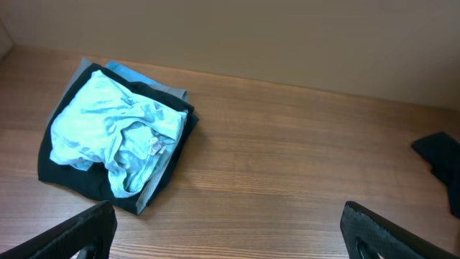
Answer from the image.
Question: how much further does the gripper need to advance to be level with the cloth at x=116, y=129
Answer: 11.4 in

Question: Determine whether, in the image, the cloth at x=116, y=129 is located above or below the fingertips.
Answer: above

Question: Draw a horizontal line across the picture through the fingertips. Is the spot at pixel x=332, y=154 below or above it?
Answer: above

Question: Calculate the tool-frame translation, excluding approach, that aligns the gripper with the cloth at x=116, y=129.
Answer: left by 7.8 in; down by 4.1 in

